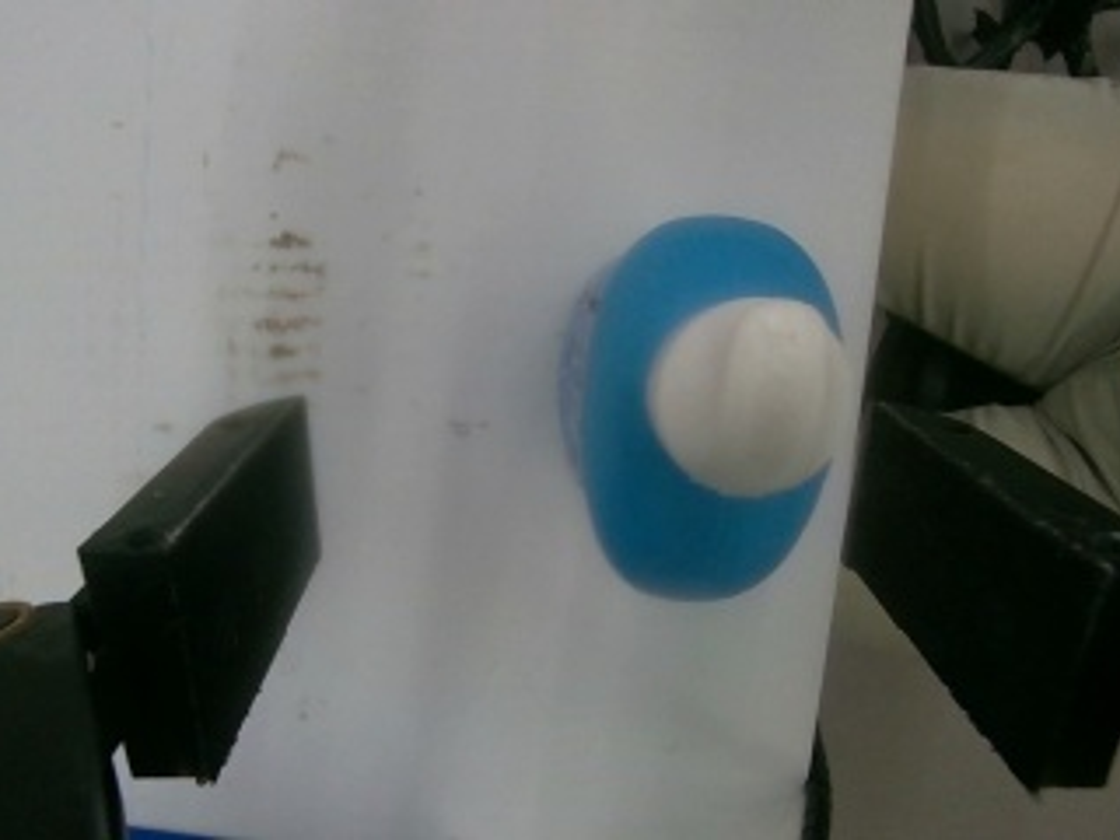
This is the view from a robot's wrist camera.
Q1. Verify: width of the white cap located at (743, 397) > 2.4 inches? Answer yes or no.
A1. No.

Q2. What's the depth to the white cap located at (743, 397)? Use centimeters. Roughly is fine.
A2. Approximately 12 centimeters.

